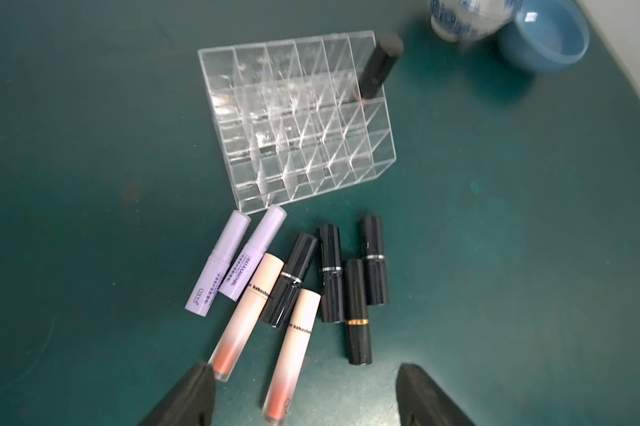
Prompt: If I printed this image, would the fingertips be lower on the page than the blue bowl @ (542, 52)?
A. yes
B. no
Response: A. yes

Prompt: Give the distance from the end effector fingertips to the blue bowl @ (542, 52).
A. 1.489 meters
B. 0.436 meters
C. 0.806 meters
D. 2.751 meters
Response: B. 0.436 meters

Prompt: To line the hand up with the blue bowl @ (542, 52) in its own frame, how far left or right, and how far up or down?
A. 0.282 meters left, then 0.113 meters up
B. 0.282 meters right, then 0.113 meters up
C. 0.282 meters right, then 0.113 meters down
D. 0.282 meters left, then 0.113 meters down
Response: B. 0.282 meters right, then 0.113 meters up

